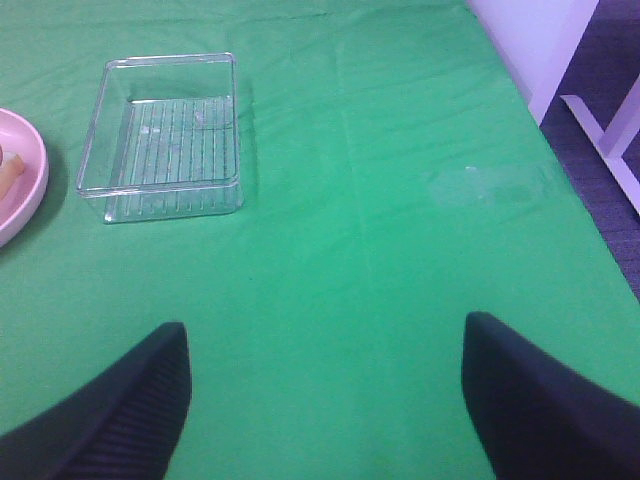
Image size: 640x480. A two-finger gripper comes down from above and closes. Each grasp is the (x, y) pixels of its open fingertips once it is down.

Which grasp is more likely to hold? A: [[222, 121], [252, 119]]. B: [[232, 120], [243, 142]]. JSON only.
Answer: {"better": "A", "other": "too_narrow"}

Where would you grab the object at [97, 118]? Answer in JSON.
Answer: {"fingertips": [[219, 130], [256, 131]]}

